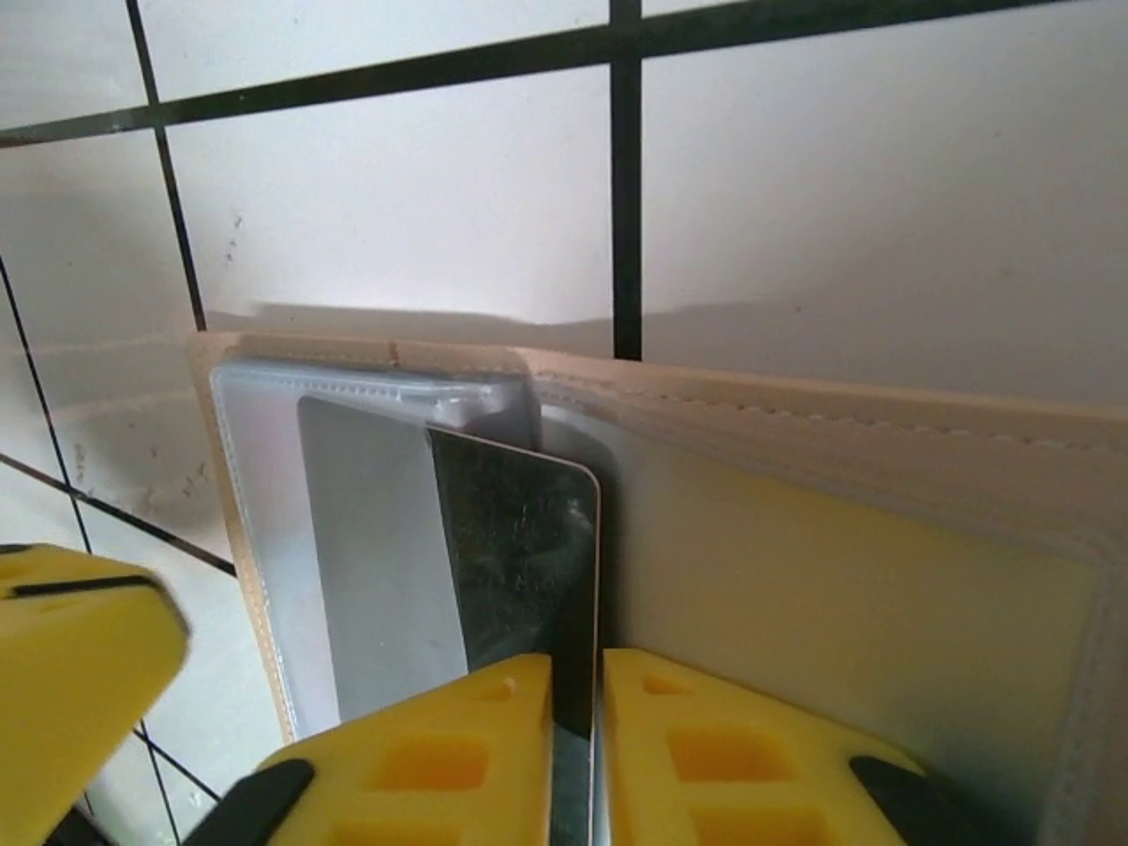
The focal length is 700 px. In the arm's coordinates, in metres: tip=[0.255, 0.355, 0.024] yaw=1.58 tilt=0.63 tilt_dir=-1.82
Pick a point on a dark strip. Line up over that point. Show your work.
Dark strip: pixel (534, 60)
Where the gripper would land: (585, 681)
Gap right in the image ≈ -0.010 m
Gap up in the image ≈ 0.077 m
Image right, in the arm's axes = (cos(yaw), sin(yaw)) = (cos(1.58), sin(1.58)) = (-0.009, 1.000)
Image up, in the arm's axes = (-sin(yaw), cos(yaw)) = (-1.000, -0.009)
Move = gap right * image right + gap up * image up = -0.010 * (-0.009, 1.000) + 0.077 * (-1.000, -0.009) = (-0.077, -0.011) m
New position = tip + move = (0.255, 0.355) + (-0.077, -0.011) = (0.178, 0.344) m
Length of the move = sqrt((-0.077)^2 + (-0.011)^2) = 0.078 m
Lined up to begin with (within 0.02 m)? 0.078 >= 0.02, so no
